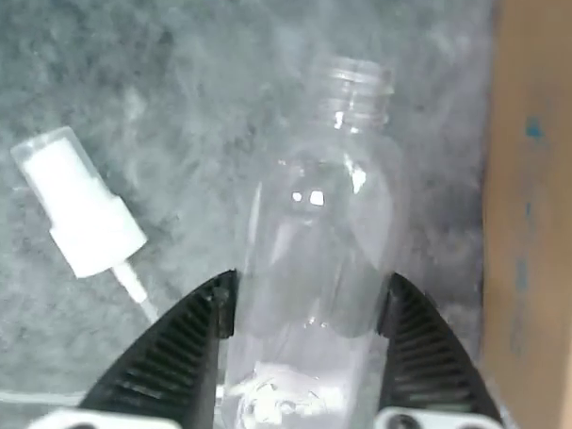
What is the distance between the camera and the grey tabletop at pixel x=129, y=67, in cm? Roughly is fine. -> 14 centimeters.
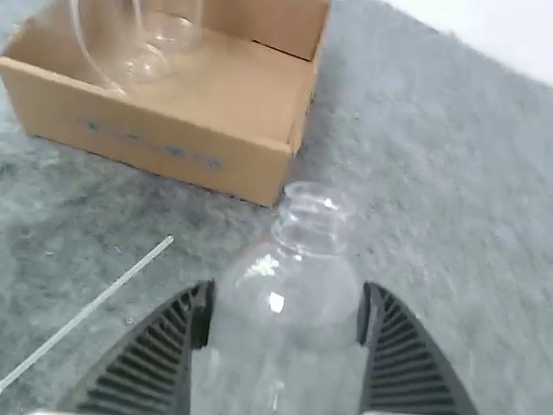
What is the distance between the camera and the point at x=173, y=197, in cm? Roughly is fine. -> 26 centimeters.
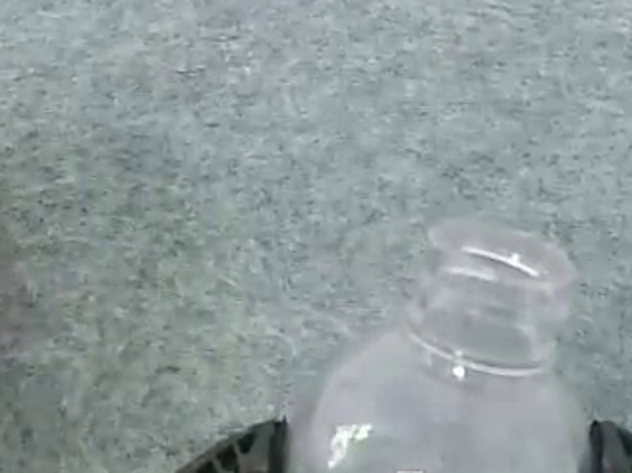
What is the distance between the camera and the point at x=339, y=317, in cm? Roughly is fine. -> 25 centimeters.
